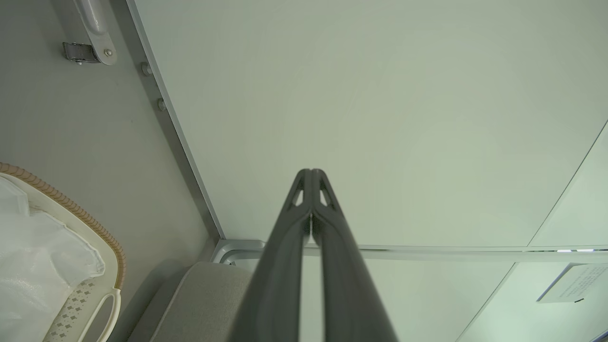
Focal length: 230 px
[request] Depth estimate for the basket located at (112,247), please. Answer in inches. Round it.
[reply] 15 inches
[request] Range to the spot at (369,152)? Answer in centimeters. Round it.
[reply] 63 centimeters
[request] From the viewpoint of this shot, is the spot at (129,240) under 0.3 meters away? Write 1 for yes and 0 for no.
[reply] 0
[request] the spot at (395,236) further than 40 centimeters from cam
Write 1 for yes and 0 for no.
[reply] 1
